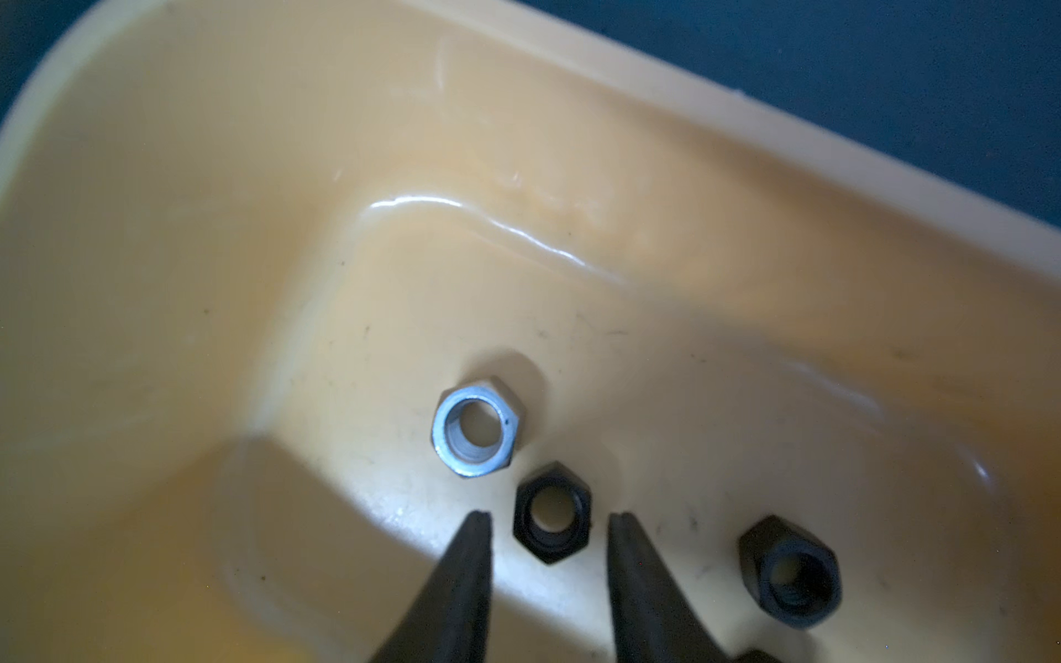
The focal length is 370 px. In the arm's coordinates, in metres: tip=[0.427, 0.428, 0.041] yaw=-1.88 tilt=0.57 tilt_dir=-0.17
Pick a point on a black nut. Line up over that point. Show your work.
Black nut: at (790, 569)
Where the gripper would land: (543, 531)
Error right in the image ≈ 0.068 m
Error up in the image ≈ -0.011 m
Image right, in the arm's axes = (cos(yaw), sin(yaw)) = (cos(-1.88), sin(-1.88)) = (-0.304, -0.953)
Image up, in the arm's axes = (-sin(yaw), cos(yaw)) = (0.953, -0.304)
Move = error right × image right + error up × image up = 0.068 × (-0.304, -0.953) + (-0.011) × (0.953, -0.304) = (-0.031, -0.061) m
Target = tip + move = (0.427, 0.428) + (-0.031, -0.061) = (0.396, 0.367) m
Distance to move = √((-0.031)² + (-0.061)²) = 0.068 m
Already lined up (within 0.02 m)? 0.068 ≥ 0.02, so no
